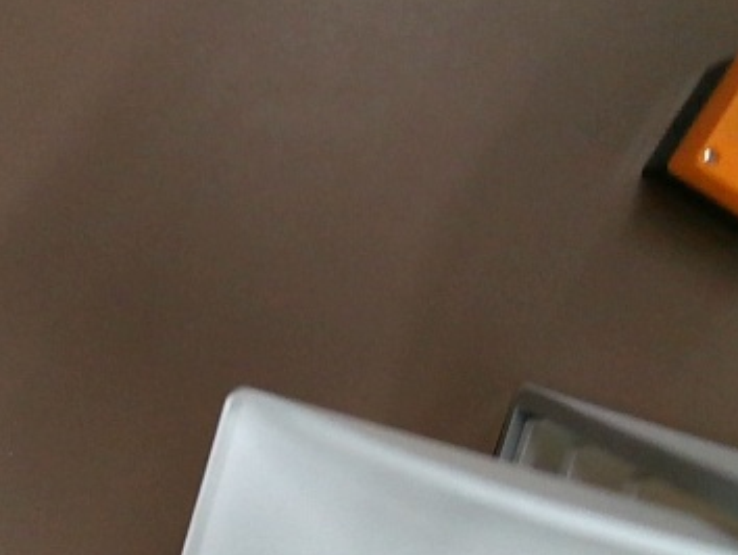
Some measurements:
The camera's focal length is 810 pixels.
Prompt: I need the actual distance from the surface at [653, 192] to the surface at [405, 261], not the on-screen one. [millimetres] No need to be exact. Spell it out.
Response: One hundred forty-eight millimetres.

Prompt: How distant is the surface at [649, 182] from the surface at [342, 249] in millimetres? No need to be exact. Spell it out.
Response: One hundred eighty millimetres.

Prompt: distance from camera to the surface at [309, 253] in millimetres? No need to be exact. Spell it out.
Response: Four hundred sixty-seven millimetres.

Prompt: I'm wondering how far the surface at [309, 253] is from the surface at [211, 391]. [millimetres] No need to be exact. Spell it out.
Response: Ninety-nine millimetres.

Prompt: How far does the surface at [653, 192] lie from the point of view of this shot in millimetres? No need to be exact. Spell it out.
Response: Four hundred eighty-five millimetres.

